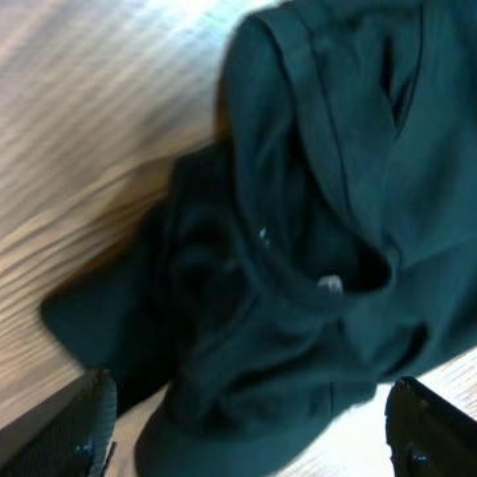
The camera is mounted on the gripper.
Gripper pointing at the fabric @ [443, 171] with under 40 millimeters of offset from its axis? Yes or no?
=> No.
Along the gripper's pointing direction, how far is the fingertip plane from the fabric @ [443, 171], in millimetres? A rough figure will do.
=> 112 millimeters.
